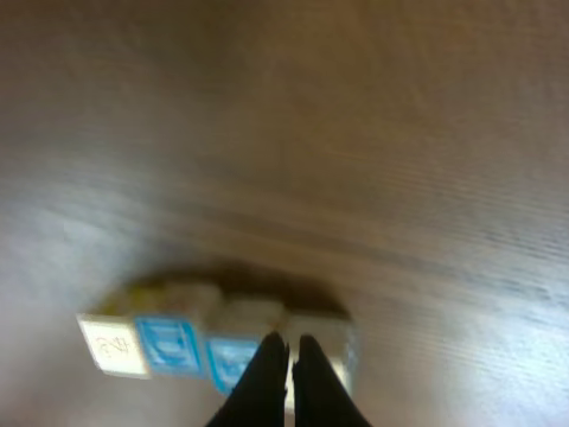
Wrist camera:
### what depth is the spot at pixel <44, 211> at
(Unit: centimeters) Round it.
21 centimetres or so.

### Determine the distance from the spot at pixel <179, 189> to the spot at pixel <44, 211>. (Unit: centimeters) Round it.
Around 9 centimetres.

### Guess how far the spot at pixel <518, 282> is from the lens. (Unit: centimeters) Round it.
Roughly 15 centimetres.

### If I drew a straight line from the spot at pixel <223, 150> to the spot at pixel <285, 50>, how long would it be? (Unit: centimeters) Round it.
That's roughly 5 centimetres.

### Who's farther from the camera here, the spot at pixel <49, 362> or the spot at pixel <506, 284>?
Farther: the spot at pixel <49, 362>

